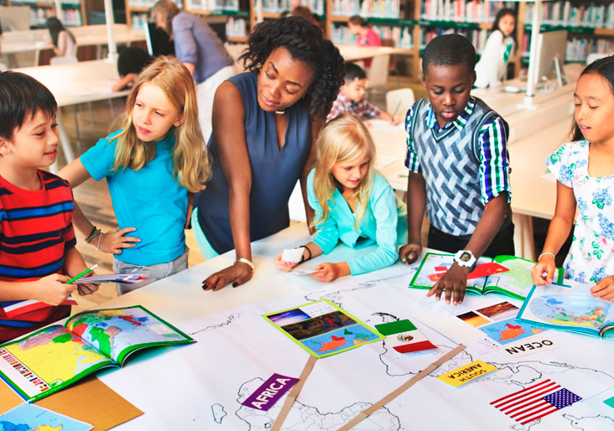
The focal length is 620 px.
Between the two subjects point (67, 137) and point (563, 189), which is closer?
point (563, 189)

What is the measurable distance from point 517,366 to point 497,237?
0.75m

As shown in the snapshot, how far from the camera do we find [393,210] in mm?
1884

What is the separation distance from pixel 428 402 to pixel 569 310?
548mm

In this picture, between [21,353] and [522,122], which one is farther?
[522,122]

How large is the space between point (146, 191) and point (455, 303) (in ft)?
3.02

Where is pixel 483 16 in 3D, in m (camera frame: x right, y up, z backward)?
(2.36, 2.66, -8.25)

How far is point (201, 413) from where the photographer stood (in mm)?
1161

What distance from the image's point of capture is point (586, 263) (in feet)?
5.78

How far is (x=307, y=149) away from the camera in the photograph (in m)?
1.99

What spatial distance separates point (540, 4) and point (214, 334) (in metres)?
2.84

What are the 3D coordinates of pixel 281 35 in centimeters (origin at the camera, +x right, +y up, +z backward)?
(-8, 53, -183)

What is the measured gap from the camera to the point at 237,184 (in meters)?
1.86

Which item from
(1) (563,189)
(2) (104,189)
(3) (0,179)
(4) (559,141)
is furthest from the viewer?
(2) (104,189)

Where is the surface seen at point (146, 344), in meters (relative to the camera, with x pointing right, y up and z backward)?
(-0.34, -0.27, -1.33)

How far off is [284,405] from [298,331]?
28 centimetres

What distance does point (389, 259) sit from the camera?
182 cm

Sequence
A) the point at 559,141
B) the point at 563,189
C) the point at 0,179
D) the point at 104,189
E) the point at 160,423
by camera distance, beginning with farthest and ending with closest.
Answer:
the point at 104,189 → the point at 559,141 → the point at 563,189 → the point at 0,179 → the point at 160,423

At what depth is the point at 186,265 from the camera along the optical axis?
1.98 m

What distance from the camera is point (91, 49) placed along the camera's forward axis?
859 centimetres

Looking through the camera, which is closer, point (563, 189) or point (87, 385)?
point (87, 385)

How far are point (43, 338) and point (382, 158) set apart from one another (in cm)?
201

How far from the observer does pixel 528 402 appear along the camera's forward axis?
1.20 metres
